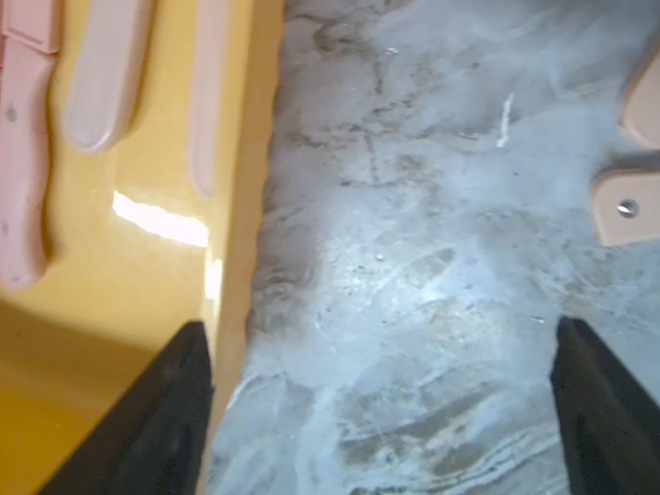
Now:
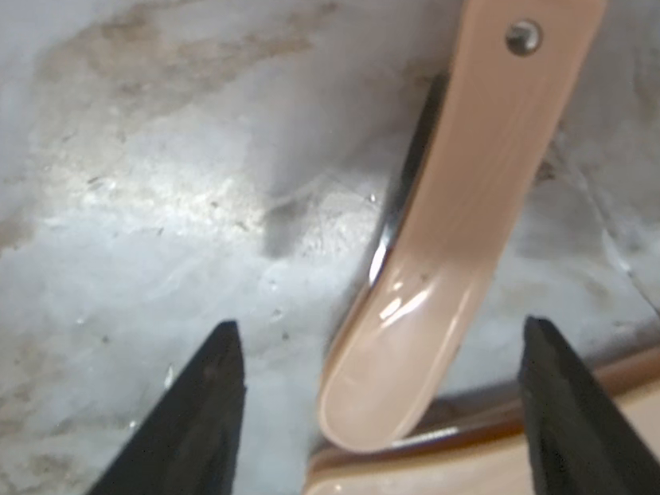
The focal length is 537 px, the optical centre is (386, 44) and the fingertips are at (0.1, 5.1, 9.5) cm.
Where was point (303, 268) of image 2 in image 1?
[617, 24]
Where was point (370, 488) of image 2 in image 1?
[649, 186]
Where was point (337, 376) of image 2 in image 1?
[639, 92]
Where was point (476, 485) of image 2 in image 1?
out of view
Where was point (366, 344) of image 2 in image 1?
out of view
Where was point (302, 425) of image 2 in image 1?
[592, 151]
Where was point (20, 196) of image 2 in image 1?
out of view
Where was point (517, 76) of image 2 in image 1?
out of view
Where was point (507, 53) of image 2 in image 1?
out of view
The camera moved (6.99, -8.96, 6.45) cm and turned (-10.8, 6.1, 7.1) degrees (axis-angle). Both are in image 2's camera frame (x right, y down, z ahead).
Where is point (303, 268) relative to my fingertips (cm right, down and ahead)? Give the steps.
In image 1: (617, 24)
Lens distortion: small
Without the rotation = (617, 24) rotated by (10.8, -6.1, -7.1) degrees = (547, -101)
Shift in y = -101 − 268 = -369 px
Pixels from centre = -101 − 44 = -145 px
Depth = (focal length × move down − pixels from centre × move ahead) ÷ shift = (537 × (-8.96) − (-145) × 6.45) ÷ (-369) = (-4811.52 − (-935.25)) ÷ (-369) = -3876.27 ÷ (-369) = 10.5 cm
Right of the camera ≈ -1.6 cm
Down from the camera ≈ 4.1 cm
From the fingertips = (right, down, depth) − fingertips = (-1.6, 4.1, 10.5) − (0.1, 5.1, 9.5) = (-1.7, -1.0, 1.0) cm
Would the fingertips close on that exact spot? maybe
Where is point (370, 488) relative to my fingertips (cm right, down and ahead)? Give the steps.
In image 1: (649, 186)
Lens distortion: small
Without the rotation = (649, 186) rotated by (10.8, -6.1, -7.1) degrees = (584, 50)
Shift in y = 50 − 488 = -438 px
Pixels from centre = 50 − 44 = 6 px
Depth = (focal length × move down − pixels from centre × move ahead) ÷ shift = (537 × (-8.96) − 6 × 6.45) ÷ (-438) = (-4811.52 − 38.7) ÷ (-438) = -4850.22 ÷ (-438) = 11.1 cm
Right of the camera ≈ -0.3 cm
Down from the camera ≈ 8.6 cm
From the fingertips = (right, down, depth) − fingertips = (-0.3, 8.6, 11.1) − (0.1, 5.1, 9.5) = (-0.4, 3.5, 1.6) cm
Would the fingertips close on that exact spot? no
